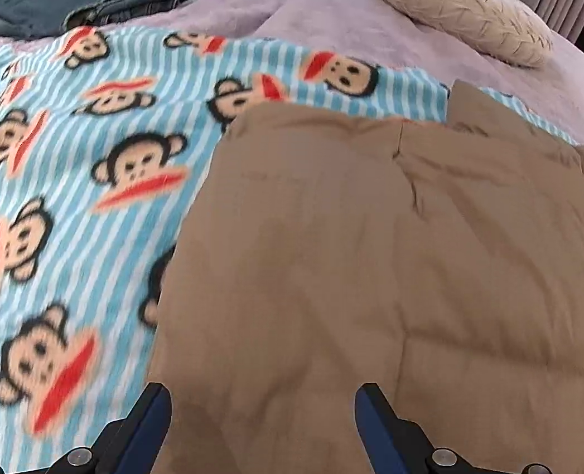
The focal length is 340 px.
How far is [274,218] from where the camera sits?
17.5cm

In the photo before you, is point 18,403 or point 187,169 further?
point 187,169

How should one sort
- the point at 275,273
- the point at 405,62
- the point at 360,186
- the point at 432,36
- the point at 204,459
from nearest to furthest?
the point at 204,459, the point at 275,273, the point at 360,186, the point at 405,62, the point at 432,36

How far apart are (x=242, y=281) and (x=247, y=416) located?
0.062m

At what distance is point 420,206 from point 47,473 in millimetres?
201

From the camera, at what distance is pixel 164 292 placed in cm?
15.8

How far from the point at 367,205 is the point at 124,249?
0.148 m

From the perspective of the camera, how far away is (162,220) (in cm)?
21.2

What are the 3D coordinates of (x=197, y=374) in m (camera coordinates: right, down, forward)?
(-0.041, 0.059, 0.137)

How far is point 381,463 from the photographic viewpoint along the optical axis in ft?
0.245

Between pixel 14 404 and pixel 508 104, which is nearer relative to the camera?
pixel 14 404

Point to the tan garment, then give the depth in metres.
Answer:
(398, 281), 0.161 metres

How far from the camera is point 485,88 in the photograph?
0.352m

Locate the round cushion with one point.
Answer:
(459, 8)

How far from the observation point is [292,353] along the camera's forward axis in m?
0.144

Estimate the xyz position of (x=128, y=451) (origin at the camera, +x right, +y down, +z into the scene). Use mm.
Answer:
(-39, 51, 63)

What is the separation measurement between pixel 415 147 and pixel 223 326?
0.166 metres

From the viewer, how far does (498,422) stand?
12.8cm

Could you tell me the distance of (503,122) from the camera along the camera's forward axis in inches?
8.78
